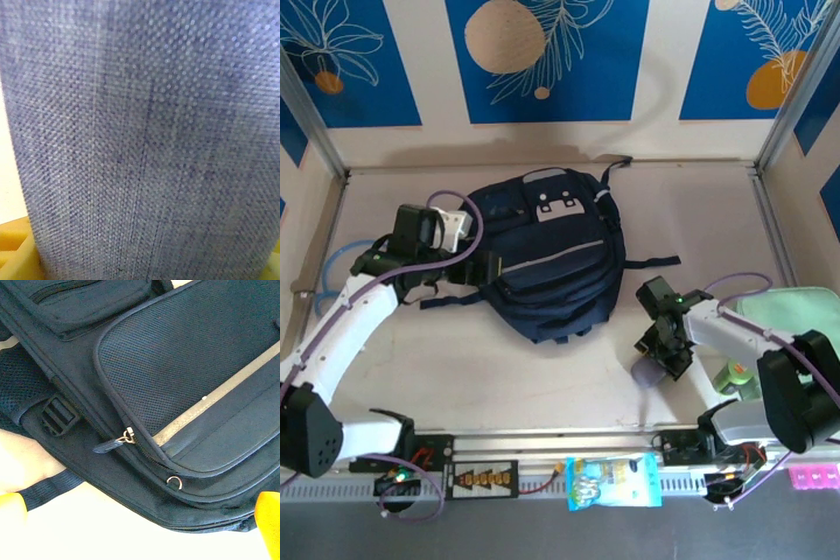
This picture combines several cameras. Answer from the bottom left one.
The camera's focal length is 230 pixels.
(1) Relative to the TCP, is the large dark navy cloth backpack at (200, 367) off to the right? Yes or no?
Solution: yes
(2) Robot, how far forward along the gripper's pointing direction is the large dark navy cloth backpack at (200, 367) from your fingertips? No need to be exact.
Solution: 5 in
